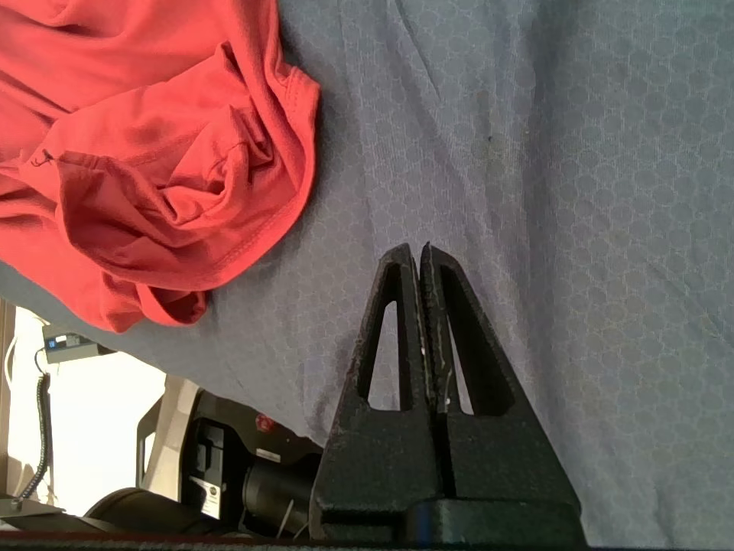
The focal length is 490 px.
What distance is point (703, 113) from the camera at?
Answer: around 167 mm
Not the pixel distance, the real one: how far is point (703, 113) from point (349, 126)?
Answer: around 137 mm
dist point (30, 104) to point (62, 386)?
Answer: around 1131 mm
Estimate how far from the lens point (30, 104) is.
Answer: around 310 mm
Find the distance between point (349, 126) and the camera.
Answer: around 223 mm
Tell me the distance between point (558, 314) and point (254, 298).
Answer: around 154 mm
